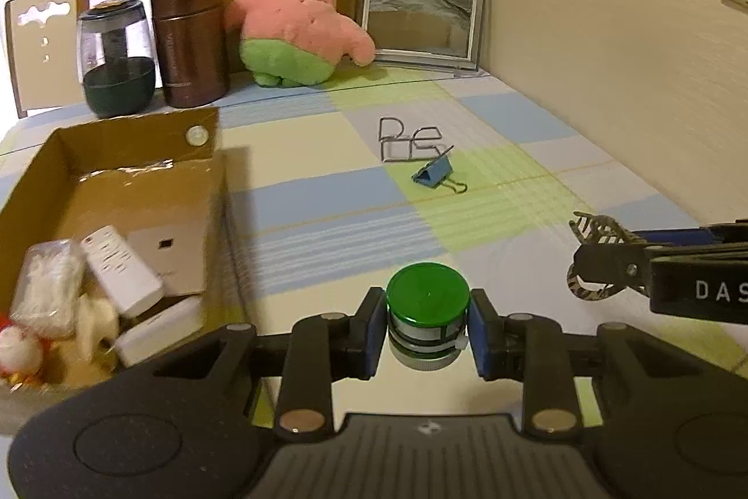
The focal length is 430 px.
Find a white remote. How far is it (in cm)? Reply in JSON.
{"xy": [134, 288], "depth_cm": 24.8}
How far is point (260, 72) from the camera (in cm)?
59.2
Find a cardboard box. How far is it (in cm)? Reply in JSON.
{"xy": [144, 176], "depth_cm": 40.4}
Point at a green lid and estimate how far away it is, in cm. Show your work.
Location: (429, 296)
Edges: (386, 295), (469, 295)
Apparent span = 469 − 386 = 83 px
Real span ≈ 2.8 cm
Depth = focal length × real span / apparent span = 430 × 2.8 / 83 = 14.5 cm
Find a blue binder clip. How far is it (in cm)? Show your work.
Location: (435, 173)
Edges: (431, 161), (455, 193)
Apparent span = √((455 − 431)² + (193 − 161)²) = 40 px
Real span ≈ 4.2 cm
Depth = focal length × real span / apparent span = 430 × 4.2 / 40 = 45.1 cm
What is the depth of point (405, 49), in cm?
70.5
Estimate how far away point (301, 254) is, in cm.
34.7
